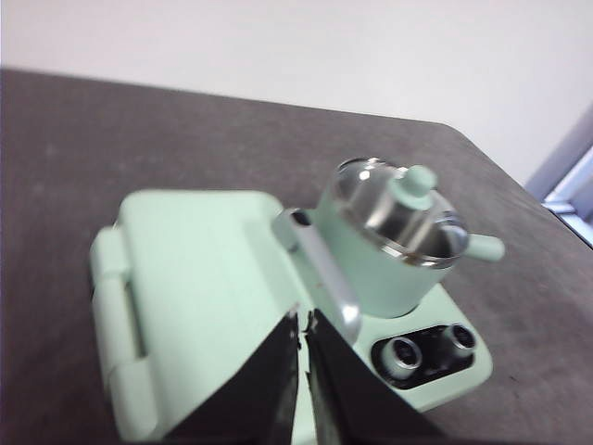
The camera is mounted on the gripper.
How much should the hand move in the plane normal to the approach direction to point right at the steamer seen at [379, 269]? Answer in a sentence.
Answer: It's 6.9 cm to the right and 10.5 cm down.
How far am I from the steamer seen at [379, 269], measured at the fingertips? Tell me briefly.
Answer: About 27.4 cm from the steamer seen at [379, 269].
